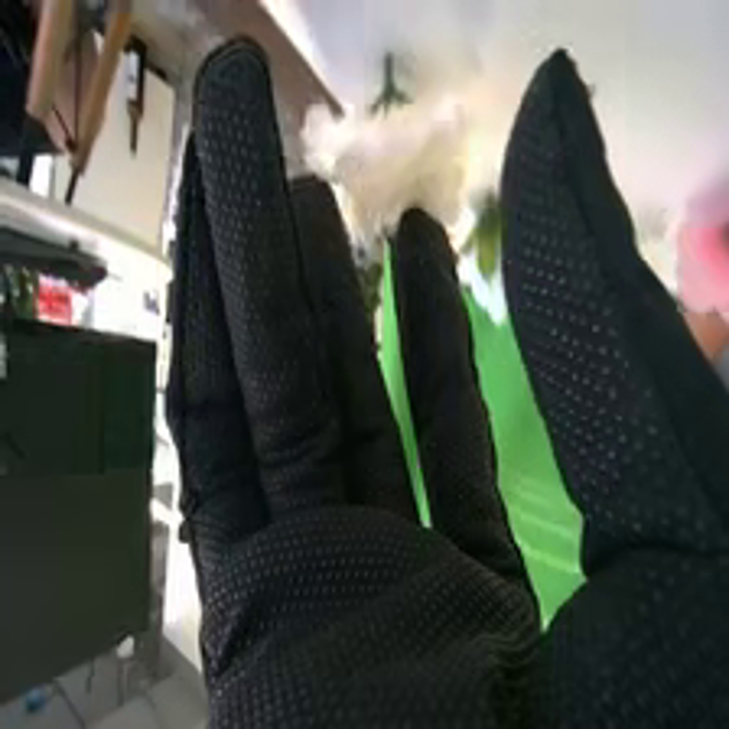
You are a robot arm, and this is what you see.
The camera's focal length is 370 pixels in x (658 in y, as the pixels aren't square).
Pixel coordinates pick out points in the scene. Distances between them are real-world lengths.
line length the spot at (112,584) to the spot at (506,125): 35 inches
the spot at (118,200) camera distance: 74 inches
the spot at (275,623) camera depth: 3 inches
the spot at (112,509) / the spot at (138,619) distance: 6 inches
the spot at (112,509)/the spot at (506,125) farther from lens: the spot at (112,509)
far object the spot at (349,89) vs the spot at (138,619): the spot at (138,619)
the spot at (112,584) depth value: 30 inches
